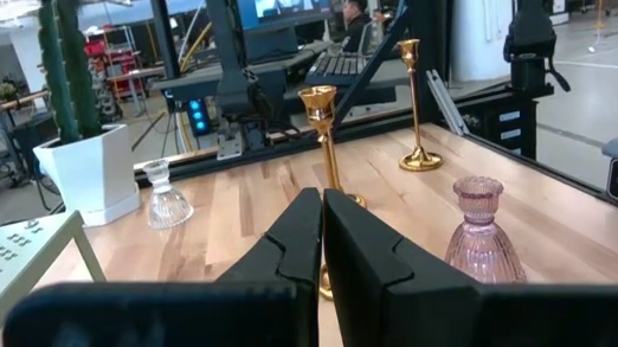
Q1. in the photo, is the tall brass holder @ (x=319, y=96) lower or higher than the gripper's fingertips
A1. higher

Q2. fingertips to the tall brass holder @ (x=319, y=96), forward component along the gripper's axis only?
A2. 24.1 centimetres

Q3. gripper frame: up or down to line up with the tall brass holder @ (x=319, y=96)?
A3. down

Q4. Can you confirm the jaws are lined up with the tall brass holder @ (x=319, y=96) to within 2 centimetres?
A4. no

